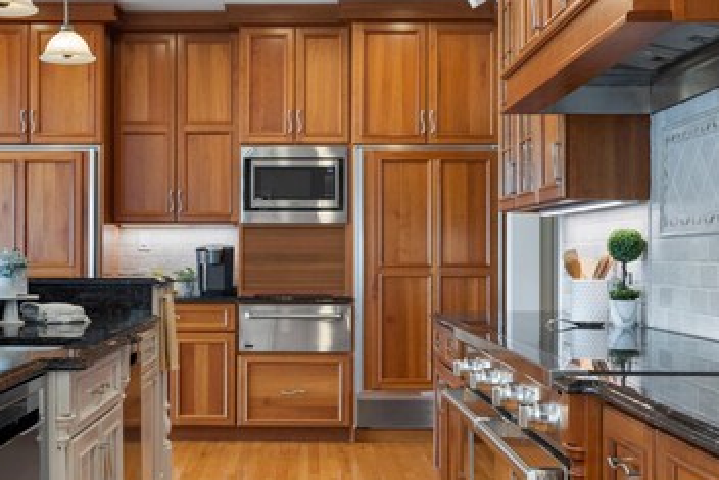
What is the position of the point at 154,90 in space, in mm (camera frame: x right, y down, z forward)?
(-1344, -975, 5952)

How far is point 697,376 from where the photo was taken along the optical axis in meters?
1.97

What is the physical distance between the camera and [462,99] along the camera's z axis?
5775mm

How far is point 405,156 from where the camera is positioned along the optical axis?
5734 millimetres

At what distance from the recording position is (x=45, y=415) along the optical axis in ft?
7.31

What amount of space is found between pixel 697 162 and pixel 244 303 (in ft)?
10.6

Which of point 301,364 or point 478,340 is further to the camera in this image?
point 301,364

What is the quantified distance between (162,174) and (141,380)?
2.66 m

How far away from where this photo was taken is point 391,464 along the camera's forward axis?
509 cm

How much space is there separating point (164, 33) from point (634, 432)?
4.91 metres

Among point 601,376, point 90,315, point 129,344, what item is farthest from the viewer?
point 90,315

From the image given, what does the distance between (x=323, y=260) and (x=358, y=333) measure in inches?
25.1

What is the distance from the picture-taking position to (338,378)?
18.5 feet

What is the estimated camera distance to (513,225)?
225 inches

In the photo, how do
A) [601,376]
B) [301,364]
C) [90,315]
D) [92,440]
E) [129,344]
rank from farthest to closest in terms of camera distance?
[301,364]
[90,315]
[129,344]
[92,440]
[601,376]

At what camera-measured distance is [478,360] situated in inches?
116

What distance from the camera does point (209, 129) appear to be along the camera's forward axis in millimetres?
5951

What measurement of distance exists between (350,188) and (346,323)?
0.84m

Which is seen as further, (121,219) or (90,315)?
(121,219)

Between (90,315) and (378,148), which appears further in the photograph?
(378,148)

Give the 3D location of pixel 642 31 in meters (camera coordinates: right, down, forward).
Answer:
(0.64, -0.48, 2.16)

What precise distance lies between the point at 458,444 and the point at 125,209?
10.9ft

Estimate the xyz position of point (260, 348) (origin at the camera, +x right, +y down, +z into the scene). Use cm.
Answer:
(-61, 66, 559)
